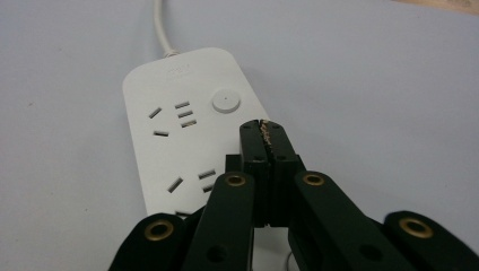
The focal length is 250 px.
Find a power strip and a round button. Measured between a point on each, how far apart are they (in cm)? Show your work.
Power strip: pixel (192, 101), depth ~ 13.1 cm
Round button: pixel (226, 101), depth ~ 12.9 cm
Gap in the image plane ~ 1.8 cm
Depth gap = 13.1 - 12.9 = 0.2 cm
Distance = sqrt(gap in the image plane**2 + depth gap**2) = sqrt(1.8**2 + 0.2**2) = 1.8 cm
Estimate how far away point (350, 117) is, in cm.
16.3
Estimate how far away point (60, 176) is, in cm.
14.1
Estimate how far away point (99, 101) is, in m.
0.174
